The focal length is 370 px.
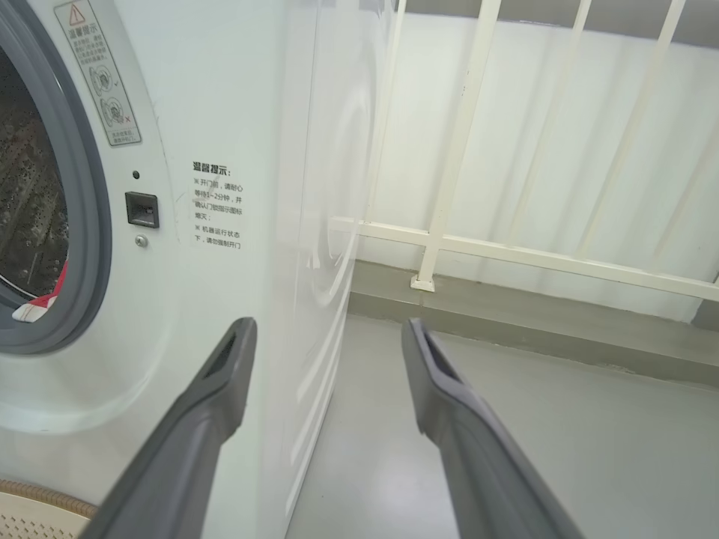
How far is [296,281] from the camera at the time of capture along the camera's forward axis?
257mm

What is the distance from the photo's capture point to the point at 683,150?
0.949 metres

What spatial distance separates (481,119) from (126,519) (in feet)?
3.580

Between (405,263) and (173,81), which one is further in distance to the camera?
(405,263)

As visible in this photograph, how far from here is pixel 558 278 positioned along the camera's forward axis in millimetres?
1176

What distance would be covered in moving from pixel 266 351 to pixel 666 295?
1.312 m

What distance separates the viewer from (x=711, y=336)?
3.792 ft

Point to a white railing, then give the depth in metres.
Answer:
[459,150], 0.939 metres

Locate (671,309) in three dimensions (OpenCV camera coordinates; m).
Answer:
(0.902, 0.116, 1.158)

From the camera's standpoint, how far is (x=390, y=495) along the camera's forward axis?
1.889ft

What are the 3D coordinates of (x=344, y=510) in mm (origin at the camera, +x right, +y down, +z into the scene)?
(-22, 352, 536)

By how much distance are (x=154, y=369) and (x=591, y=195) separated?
3.648 feet

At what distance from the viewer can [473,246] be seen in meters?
1.051

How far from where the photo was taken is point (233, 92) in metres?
0.168

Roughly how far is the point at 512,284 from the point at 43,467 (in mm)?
1190

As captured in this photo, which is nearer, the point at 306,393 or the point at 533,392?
the point at 306,393

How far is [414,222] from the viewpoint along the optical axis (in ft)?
3.613
